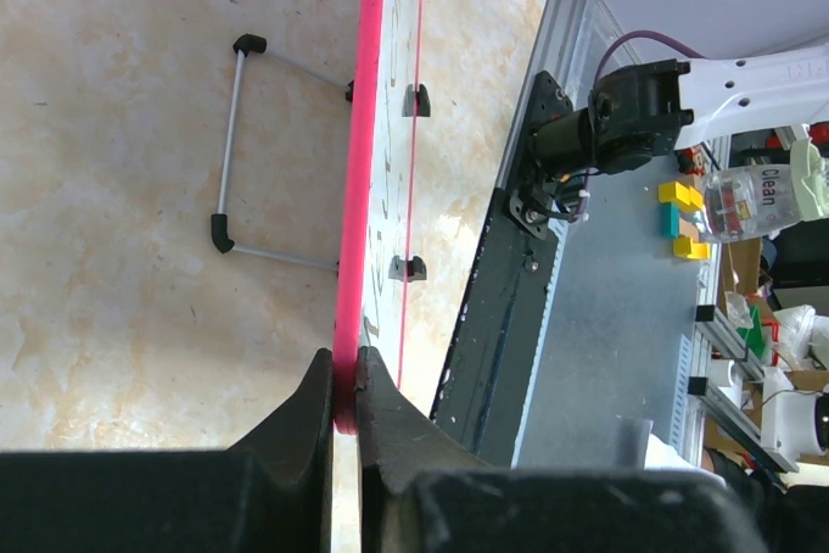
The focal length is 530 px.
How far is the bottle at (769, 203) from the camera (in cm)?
81.9
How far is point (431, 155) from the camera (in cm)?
48.8
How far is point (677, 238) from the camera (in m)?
0.798
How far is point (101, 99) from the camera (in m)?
0.309
